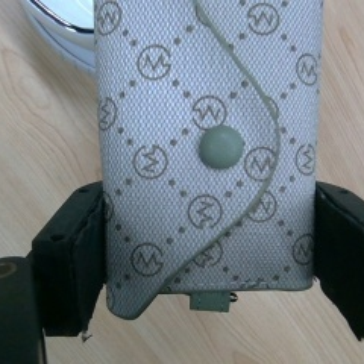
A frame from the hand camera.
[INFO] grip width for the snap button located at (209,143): 0.4 in.
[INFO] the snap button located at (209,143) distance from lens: 3.1 in.
